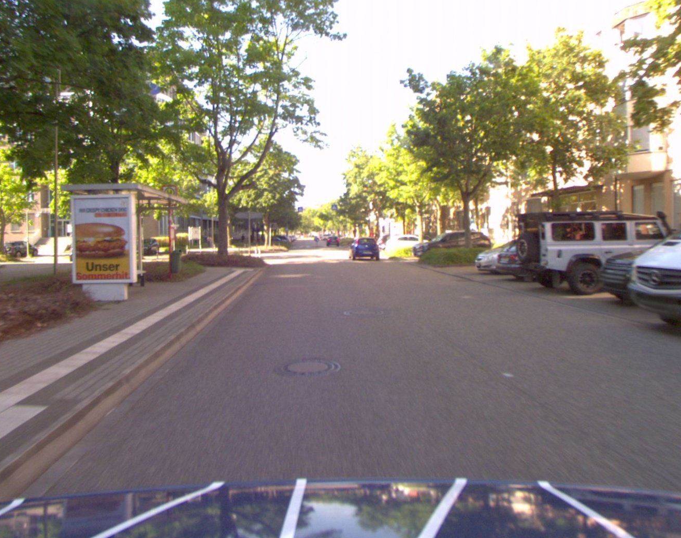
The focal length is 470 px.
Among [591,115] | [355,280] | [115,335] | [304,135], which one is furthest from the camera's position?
[304,135]

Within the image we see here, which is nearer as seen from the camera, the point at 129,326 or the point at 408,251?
the point at 129,326

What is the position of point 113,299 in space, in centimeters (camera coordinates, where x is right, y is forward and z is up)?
(-480, 958, -64)

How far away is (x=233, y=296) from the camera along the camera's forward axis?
12266mm

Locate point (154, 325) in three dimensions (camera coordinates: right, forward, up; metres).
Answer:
(-3.27, 8.02, -0.98)

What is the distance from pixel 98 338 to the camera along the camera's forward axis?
22.9ft

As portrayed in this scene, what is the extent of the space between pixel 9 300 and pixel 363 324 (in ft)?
22.2

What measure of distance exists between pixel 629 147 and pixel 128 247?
2393cm

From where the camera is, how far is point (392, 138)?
1395 inches

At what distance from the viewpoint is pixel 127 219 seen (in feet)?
30.9

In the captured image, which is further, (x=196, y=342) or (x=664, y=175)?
(x=664, y=175)

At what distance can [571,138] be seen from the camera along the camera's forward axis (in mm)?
26018

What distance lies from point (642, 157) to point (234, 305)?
2294 centimetres

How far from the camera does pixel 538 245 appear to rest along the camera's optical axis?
12.3m

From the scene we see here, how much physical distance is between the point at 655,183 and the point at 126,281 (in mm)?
26581

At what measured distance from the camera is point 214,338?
8.03m

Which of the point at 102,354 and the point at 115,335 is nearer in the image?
the point at 102,354

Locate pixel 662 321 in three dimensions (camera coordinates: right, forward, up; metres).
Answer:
(4.63, 7.34, -0.74)

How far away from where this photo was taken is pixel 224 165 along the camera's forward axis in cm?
2290

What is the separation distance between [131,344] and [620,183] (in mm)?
29349

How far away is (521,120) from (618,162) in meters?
6.85

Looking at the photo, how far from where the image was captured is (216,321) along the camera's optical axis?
950 centimetres

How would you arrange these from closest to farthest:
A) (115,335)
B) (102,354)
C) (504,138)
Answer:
(102,354), (115,335), (504,138)
